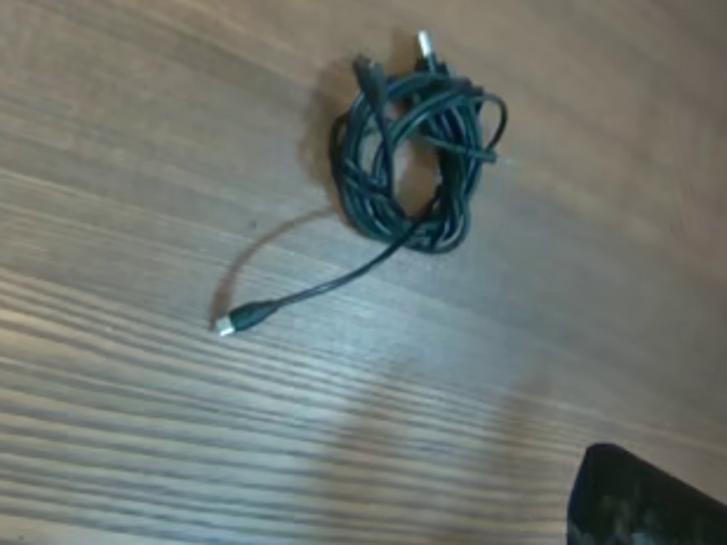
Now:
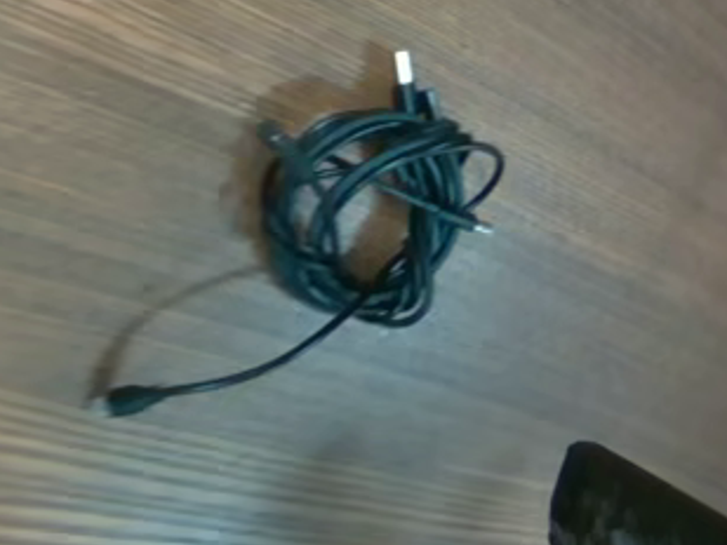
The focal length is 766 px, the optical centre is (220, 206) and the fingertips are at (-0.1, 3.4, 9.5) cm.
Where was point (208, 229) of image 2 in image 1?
[292, 176]
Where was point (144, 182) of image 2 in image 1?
[244, 136]
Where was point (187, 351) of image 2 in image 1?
[283, 279]
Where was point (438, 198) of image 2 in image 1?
[463, 142]
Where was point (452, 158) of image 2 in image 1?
[471, 108]
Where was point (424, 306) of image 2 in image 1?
[461, 234]
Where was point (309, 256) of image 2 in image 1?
[374, 188]
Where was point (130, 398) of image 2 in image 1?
[251, 311]
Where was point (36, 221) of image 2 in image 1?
[168, 168]
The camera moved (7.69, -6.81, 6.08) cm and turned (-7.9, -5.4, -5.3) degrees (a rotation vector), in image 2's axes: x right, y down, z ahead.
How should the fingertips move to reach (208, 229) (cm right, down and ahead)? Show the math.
In image 1: (292, 176)
Lens distortion: small
Corrected for the turn = (292, 176) rotated by (7.9, 5.4, 5.3) degrees = (375, 78)
Disparity in x = 375 − 208 = 167 px
Pixels from centre = 375 − 220 = 155 px
Depth = (focal length × move right − pixels from centre × move ahead) ÷ disparity = (766 × 7.69 − 155 × 6.08) ÷ 167 = (5890.54 − 942.4) ÷ 167 = 4948.14 ÷ 167 = 29.6 cm
Right of the camera = (x − centre x) × depth ÷ focal length = (208 − 220) × 29.6 ÷ 766 = -0.5 cm
Down from the camera = (y − centre y) × depth ÷ focal length = (229 − 206) × 29.6 ÷ 766 = 0.9 cm
From the fingertips = (right, down, depth) − fingertips = (-0.5, 0.9, 29.6) − (-0.1, 3.4, 9.5) = (-0.4, -2.5, 20.1) cm
Between the fingers? no
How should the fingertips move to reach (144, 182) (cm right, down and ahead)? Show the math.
In image 1: (244, 136)
Lens distortion: small
Corrected for the turn = (244, 136) rotated by (7.9, 5.4, 5.3) degrees = (330, 33)
Disparity in x = 330 − 144 = 186 px
Pixels from centre = 330 − 220 = 110 px
Depth = (focal length × move right − pixels from centre × move ahead) ÷ disparity = (766 × 7.69 − 110 × 6.08) ÷ 186 = (5890.54 − 668.8) ÷ 186 = 5221.74 ÷ 186 = 28.1 cm
Right of the camera = (x − centre x) × depth ÷ focal length = (144 − 220) × 28.1 ÷ 766 = -2.8 cm
Down from the camera = (y − centre y) × depth ÷ focal length = (182 − 206) × 28.1 ÷ 766 = -0.9 cm
From the fingertips = (right, down, depth) − fingertips = (-2.8, -0.9, 28.1) − (-0.1, 3.4, 9.5) = (-2.7, -4.3, 18.6) cm
Between the fingers? no
